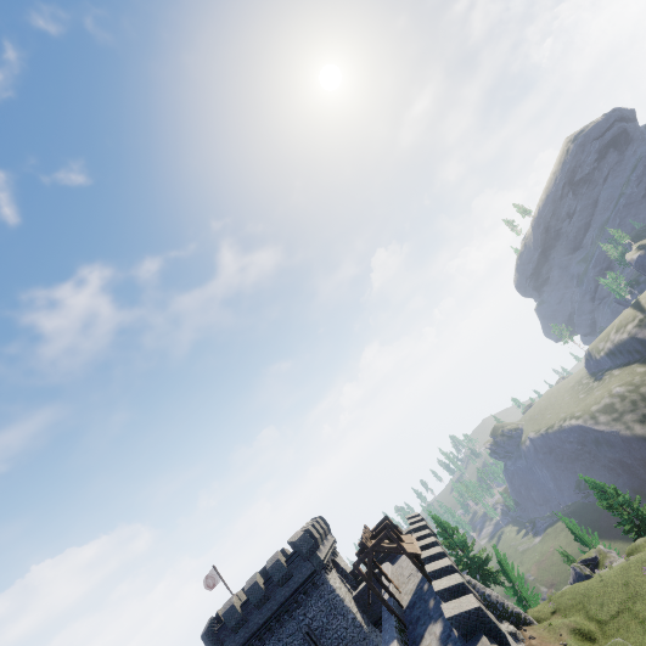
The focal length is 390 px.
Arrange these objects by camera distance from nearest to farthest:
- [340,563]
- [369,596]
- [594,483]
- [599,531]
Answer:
[369,596], [340,563], [594,483], [599,531]

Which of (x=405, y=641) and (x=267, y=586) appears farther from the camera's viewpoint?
(x=267, y=586)

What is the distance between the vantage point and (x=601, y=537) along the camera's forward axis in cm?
7697

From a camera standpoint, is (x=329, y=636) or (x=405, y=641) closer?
(x=405, y=641)

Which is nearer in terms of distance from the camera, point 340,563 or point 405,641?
point 405,641

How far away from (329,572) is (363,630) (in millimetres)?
4926

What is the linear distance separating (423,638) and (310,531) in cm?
1742

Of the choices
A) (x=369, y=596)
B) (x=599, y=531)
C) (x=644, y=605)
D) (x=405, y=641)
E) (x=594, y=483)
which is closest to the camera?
(x=405, y=641)

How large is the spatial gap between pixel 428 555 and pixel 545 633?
17.7 meters

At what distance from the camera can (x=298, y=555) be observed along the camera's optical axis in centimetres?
3289

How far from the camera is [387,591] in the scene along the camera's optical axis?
2516 centimetres

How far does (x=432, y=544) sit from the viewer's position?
25.2m

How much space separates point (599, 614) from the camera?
30.3 m

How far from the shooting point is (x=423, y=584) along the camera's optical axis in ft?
84.0

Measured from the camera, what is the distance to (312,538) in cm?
3524

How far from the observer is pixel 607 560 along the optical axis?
1531 inches

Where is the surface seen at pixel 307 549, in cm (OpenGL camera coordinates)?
(-135, -1929, -3274)

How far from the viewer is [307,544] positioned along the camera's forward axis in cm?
3306

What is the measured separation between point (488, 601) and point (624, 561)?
1342 cm

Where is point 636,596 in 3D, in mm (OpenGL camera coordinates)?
(23512, -20622, -29051)

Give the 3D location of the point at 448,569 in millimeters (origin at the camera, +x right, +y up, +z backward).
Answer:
(6337, -12574, -19590)

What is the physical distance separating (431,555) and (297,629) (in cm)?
1704

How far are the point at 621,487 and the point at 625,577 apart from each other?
6178 centimetres
